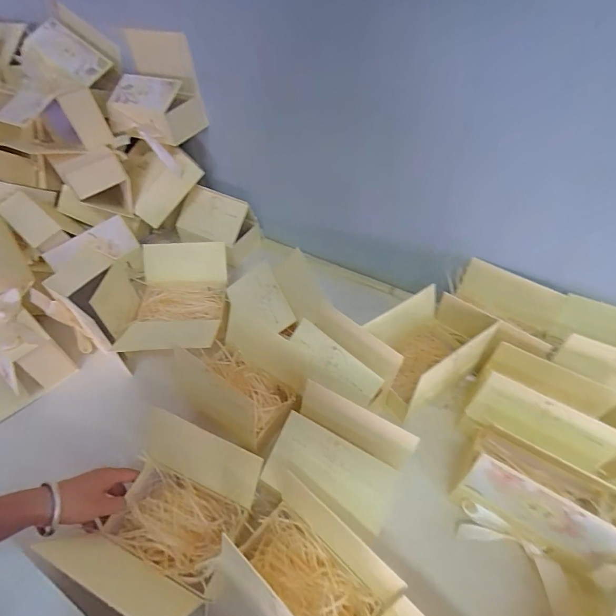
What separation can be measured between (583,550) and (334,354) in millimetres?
366

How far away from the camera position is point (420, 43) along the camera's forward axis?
37.7cm

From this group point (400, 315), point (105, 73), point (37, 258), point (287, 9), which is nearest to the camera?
point (287, 9)

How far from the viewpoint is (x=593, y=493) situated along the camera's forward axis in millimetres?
480

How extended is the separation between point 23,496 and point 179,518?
17.6 centimetres

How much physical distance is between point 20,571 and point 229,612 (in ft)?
2.122

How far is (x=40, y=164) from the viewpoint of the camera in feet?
2.527

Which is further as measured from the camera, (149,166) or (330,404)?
(149,166)

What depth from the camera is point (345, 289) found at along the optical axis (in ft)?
2.562

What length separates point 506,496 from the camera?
44.1cm

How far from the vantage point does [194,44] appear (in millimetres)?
596

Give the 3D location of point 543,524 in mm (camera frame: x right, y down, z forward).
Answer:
(275, 253, 428)

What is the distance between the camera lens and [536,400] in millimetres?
464

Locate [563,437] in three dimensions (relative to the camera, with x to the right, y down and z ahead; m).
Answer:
(0.318, 0.162, 0.456)

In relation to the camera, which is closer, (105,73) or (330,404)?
(330,404)

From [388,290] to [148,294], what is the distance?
48.3cm

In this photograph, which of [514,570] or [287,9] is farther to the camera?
[514,570]

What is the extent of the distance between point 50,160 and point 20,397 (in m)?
0.477

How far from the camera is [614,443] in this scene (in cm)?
43.0

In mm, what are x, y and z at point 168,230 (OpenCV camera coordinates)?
(-348, -194, 916)

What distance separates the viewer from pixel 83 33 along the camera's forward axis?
0.774 m

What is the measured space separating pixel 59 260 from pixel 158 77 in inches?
15.58

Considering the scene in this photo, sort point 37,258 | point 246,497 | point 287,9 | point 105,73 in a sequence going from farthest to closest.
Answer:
1. point 105,73
2. point 37,258
3. point 246,497
4. point 287,9
